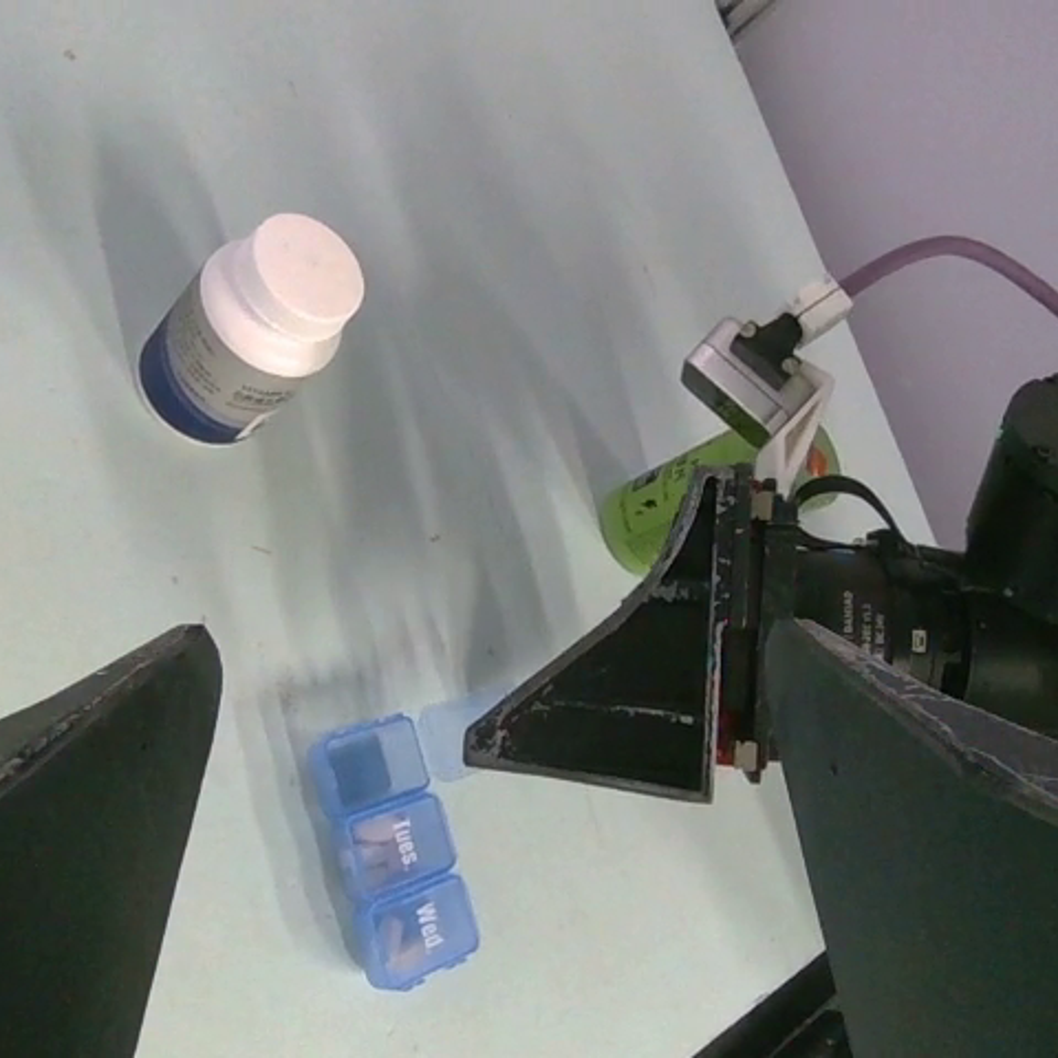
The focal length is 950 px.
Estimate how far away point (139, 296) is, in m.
0.353
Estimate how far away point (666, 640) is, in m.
0.284
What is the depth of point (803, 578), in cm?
28.3
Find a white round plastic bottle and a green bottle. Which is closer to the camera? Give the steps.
White round plastic bottle: pixel (243, 340), depth ≈ 29.7 cm
Green bottle: pixel (640, 508), depth ≈ 45.5 cm
Compare the depths: 29.7 < 45.5
Closer to the camera: white round plastic bottle
